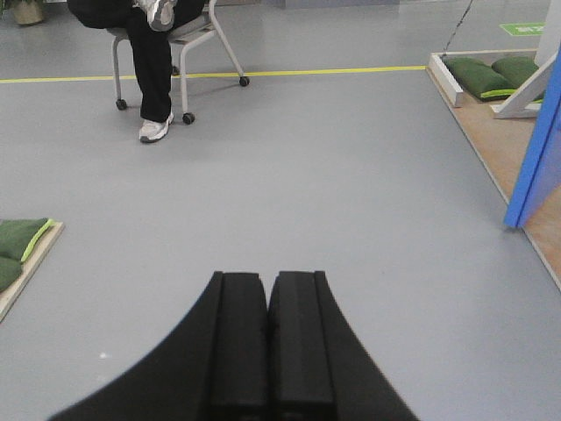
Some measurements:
farther object (pixel (273, 383) | pixel (514, 219)): pixel (514, 219)
camera-nearest of the person located at (148, 53) and the wheeled chair located at (197, 34): person
pixel (447, 241) depth (from camera) (feet): 4.5
sensor-to-pixel (171, 354) distance (feet): 0.3
viewer distance to pixel (498, 99) (feet): 7.0
pixel (139, 267) z distance from camera (feet): 4.5
pixel (219, 184) distance from lens (feet): 5.7
the person located at (148, 53) / the wheeled chair located at (197, 34) distance (feet): 1.3
